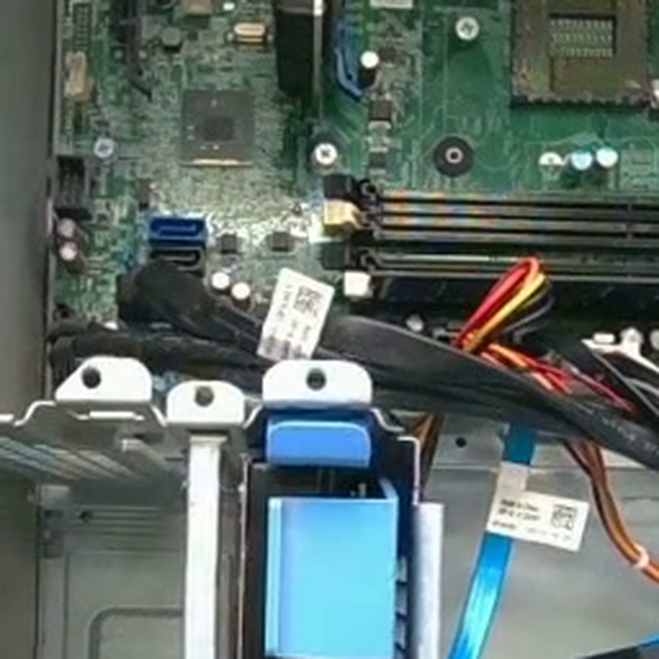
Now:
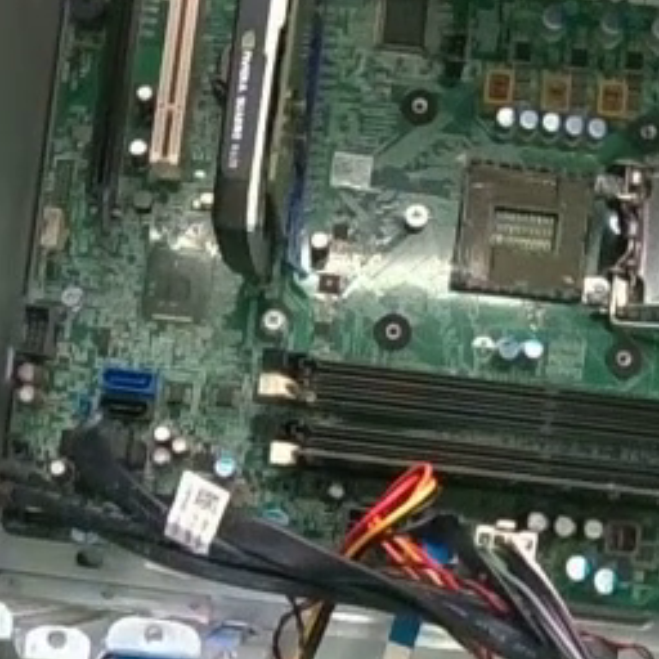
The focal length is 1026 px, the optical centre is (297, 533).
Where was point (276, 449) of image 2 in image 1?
[349, 279]
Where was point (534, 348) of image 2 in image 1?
[607, 156]
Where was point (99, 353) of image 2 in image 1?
[139, 208]
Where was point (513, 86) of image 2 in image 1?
out of view
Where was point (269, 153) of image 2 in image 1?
out of view
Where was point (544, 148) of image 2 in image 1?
out of view
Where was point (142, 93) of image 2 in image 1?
out of view
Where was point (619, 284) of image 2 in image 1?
out of view
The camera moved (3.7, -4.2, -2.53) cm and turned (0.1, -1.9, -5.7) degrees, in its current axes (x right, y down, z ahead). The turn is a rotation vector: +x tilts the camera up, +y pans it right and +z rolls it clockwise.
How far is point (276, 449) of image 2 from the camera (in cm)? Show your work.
Match in image 1: (349, 279)
Lens distortion: small
Corrected for the turn = (349, 279) rotated by (-0.1, 1.9, 5.7) degrees = (408, 288)
Parallax in y = 288 - 449 = -161 px
Pixels from centre = 288 - 533 = -245 px
Depth = (focal length * move down - pixels from centre * move ahead) / parallax = (1026 * (-4.2) - (-245) * (-2.53)) / (-161) = (-4309.2 - 619.85) / (-161) = -4929.05 / (-161) = 30.6 cm
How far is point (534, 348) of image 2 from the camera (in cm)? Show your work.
Match in image 1: (607, 156)
Lens distortion: small
Corrected for the turn = (607, 156) rotated by (-0.1, 1.9, 5.7) degrees = (681, 188)
Parallax in y = 188 - 348 = -160 px
Pixels from centre = 188 - 533 = -345 px
Depth = (focal length * move down - pixels from centre * move ahead) / parallax = (1026 * (-4.2) - (-345) * (-2.53)) / (-160) = (-4309.2 - 872.85) / (-160) = -5182.05 / (-160) = 32.4 cm
